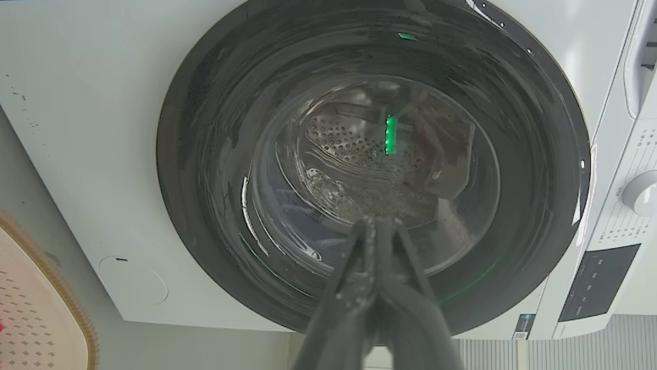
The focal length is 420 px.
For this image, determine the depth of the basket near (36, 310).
Around 0.520 m
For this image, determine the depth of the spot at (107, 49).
Around 0.502 m
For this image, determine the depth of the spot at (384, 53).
Around 0.417 m
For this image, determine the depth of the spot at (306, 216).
Around 0.595 m
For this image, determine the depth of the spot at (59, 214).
Around 0.694 m
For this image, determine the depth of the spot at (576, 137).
Around 0.410 m
